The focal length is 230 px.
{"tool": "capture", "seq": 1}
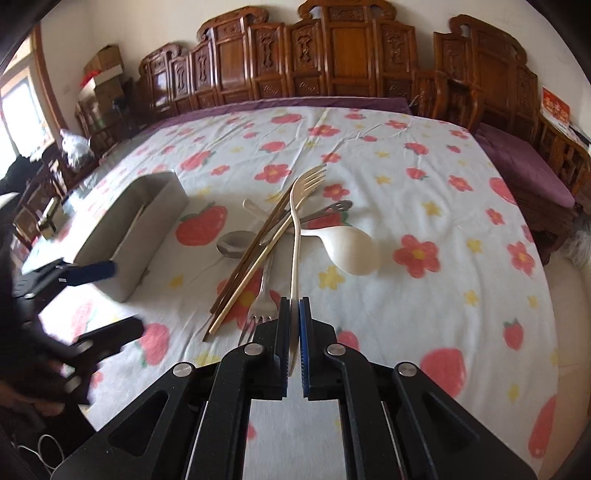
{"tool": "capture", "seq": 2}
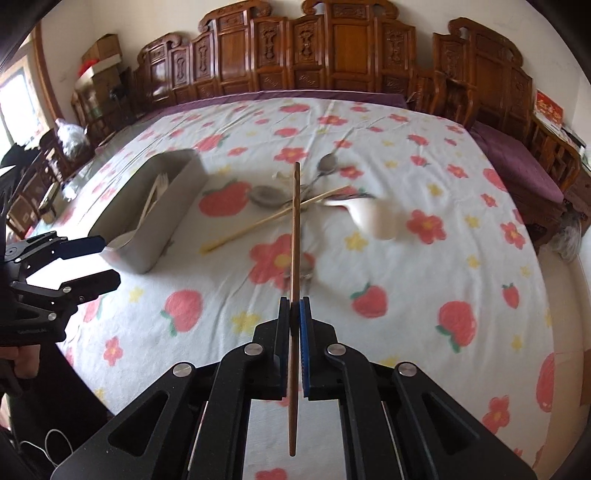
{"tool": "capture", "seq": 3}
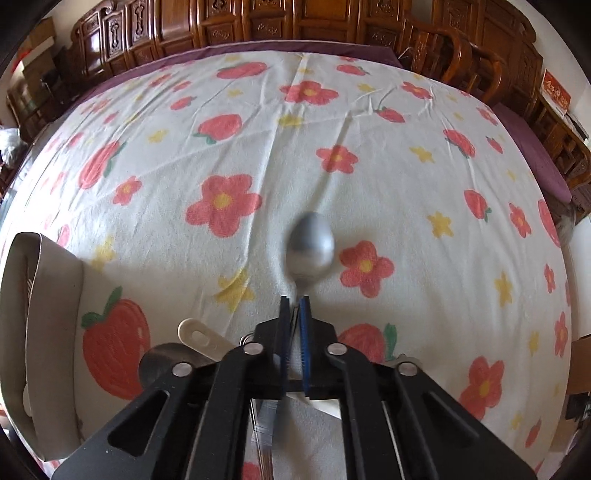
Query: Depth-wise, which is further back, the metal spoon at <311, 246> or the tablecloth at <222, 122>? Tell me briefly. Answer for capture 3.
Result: The tablecloth is further.
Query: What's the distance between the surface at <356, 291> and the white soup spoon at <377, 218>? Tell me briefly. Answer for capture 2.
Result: Roughly 83 millimetres.
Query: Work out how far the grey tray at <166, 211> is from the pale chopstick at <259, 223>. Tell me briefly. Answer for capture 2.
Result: It comes to 124 millimetres.
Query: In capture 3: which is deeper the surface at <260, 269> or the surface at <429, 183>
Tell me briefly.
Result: The surface at <429, 183>, by depth.
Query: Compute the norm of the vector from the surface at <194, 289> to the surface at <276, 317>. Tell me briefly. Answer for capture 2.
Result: The distance is about 96 millimetres.
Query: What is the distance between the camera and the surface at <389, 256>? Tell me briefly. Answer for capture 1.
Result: The camera is 222 millimetres from the surface at <389, 256>.
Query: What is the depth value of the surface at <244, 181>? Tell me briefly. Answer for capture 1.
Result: I'd estimate 343 millimetres.
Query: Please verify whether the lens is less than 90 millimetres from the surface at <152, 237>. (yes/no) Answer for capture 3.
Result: no
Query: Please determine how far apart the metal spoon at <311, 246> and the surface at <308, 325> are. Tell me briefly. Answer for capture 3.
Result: Looks like 61 millimetres.
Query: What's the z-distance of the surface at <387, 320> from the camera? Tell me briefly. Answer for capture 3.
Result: That's 125 millimetres.
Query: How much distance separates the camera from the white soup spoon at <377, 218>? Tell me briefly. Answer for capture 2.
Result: Estimated at 234 millimetres.
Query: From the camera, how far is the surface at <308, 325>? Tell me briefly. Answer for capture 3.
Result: About 95 millimetres from the camera.
